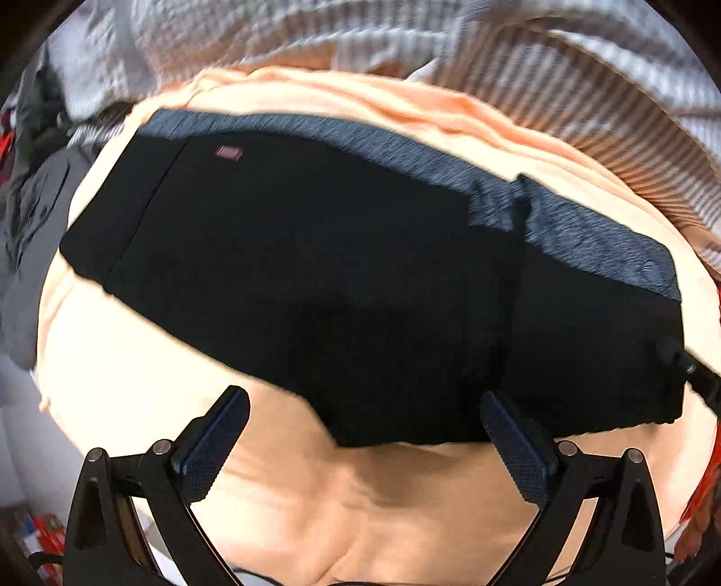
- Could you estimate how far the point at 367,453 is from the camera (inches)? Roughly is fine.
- 6 in
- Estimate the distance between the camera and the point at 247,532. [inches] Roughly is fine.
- 5 in
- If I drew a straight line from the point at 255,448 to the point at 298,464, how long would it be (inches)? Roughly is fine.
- 1 in
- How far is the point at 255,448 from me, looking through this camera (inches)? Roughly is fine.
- 6 in
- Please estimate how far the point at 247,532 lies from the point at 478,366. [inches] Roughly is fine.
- 8 in
